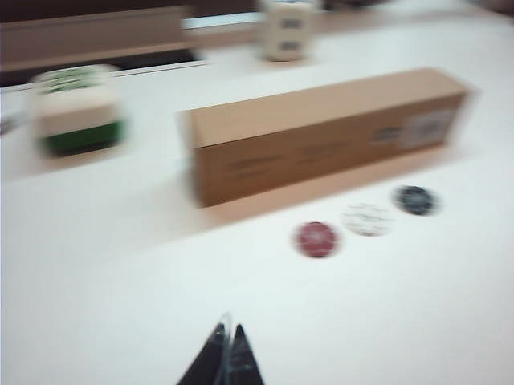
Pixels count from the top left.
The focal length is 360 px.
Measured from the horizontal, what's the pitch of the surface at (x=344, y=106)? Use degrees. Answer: 1
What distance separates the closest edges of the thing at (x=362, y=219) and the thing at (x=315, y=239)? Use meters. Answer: 0.018
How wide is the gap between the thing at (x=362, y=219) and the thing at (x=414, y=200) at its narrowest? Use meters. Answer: 0.019
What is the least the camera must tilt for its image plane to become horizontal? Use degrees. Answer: 47
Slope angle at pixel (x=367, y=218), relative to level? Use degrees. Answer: 0
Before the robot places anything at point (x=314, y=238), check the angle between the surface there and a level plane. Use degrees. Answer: 1
